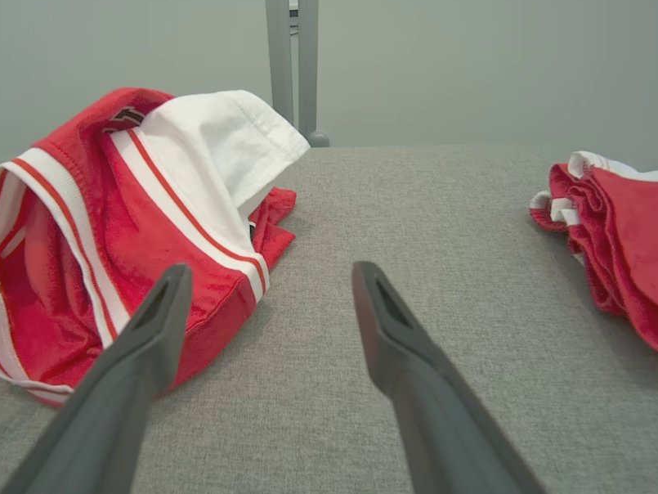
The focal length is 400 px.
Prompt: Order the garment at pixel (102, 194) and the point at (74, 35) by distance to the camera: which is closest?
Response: the garment at pixel (102, 194)

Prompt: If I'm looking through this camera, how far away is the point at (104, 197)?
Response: roughly 19.7cm

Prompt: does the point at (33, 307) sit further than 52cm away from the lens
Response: nope

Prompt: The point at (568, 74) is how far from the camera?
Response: roughly 70.3cm

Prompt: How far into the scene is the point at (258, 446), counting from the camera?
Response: roughly 18.9cm

